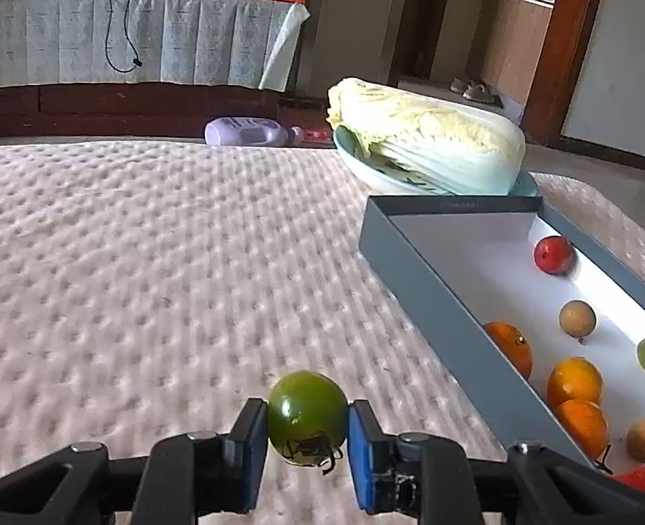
> how far away is the pink bedspread at column 64, row 306 from the camera in this shot
Answer in a sentence.
The pink bedspread at column 64, row 306 lies at roughly 10.9 inches from the camera.
> Say how far the box at column 422, row 278 is from the pink bedspread at column 64, row 306. Answer in a sentence.
The distance of the box at column 422, row 278 from the pink bedspread at column 64, row 306 is about 8.3 inches.
> Can you tell how far the napa cabbage at column 429, row 138 is from the camera? Answer in a sentence.
From the viewpoint of this photo, the napa cabbage at column 429, row 138 is 18.3 inches away.
> How far are the green tomato at column 307, row 426 and the napa cabbage at column 429, row 138 from each other? Answer in a sentence.
Between the green tomato at column 307, row 426 and the napa cabbage at column 429, row 138, the distance is 14.7 inches.
